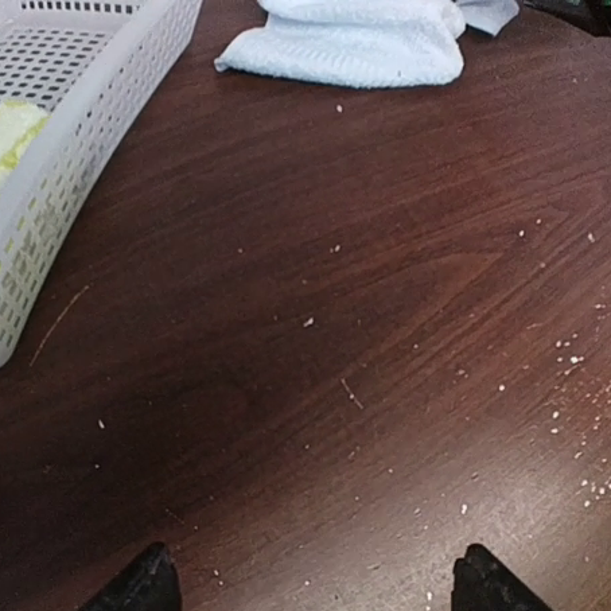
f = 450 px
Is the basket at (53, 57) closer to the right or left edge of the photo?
left
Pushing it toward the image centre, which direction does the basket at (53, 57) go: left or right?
right
